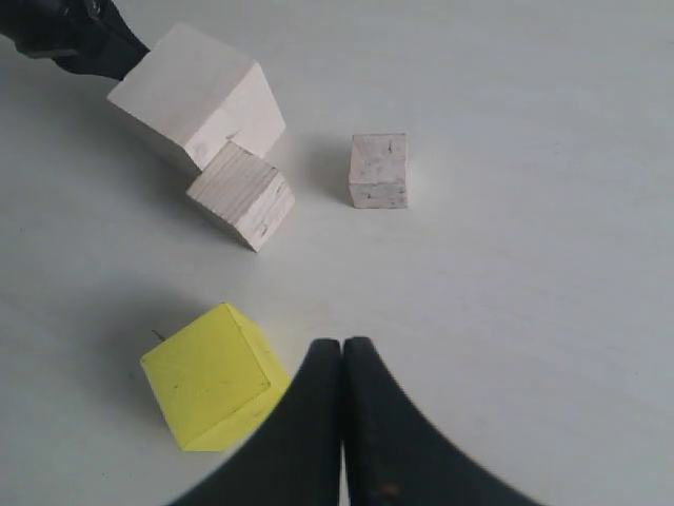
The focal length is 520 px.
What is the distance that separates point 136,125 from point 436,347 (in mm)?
266

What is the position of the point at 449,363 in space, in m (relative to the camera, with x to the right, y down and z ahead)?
(0.073, 0.084, 0.335)

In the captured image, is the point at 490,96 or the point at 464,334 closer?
the point at 464,334

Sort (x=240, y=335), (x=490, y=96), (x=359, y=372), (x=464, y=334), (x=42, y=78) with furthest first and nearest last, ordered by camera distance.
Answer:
1. (x=42, y=78)
2. (x=490, y=96)
3. (x=464, y=334)
4. (x=240, y=335)
5. (x=359, y=372)

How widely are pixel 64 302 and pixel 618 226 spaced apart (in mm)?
406

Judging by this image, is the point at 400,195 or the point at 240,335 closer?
the point at 240,335

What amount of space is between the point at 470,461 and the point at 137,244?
0.38 m

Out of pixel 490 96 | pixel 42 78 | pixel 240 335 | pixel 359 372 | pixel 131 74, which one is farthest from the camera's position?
pixel 42 78

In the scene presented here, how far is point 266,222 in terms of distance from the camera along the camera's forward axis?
14.82 inches

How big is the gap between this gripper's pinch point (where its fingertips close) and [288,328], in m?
0.25

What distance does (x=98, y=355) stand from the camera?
383 millimetres

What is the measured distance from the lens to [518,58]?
417 millimetres

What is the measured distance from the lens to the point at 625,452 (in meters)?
0.30

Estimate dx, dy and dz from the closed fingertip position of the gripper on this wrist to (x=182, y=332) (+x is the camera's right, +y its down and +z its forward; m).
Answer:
(-0.093, 0.027, 0.192)

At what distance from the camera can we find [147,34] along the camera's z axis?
500 mm

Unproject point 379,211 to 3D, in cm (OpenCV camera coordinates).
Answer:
(3.3, -1.5, 38.5)

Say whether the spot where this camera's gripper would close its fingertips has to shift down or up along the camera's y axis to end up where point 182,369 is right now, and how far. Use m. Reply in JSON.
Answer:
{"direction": "down", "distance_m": 0.046}

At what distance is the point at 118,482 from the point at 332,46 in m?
0.37

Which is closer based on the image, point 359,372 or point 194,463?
point 359,372

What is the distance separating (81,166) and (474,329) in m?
0.35

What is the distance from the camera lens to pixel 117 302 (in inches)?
15.62

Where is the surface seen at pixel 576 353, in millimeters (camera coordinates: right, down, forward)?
(149, 75, 323)

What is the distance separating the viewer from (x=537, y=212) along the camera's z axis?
0.36 m

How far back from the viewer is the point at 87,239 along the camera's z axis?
423mm

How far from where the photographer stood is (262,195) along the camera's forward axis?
0.35 m

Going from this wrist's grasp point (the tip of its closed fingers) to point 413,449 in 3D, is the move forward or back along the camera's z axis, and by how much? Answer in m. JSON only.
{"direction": "back", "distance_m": 0.046}

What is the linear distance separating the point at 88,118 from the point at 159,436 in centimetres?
28.8
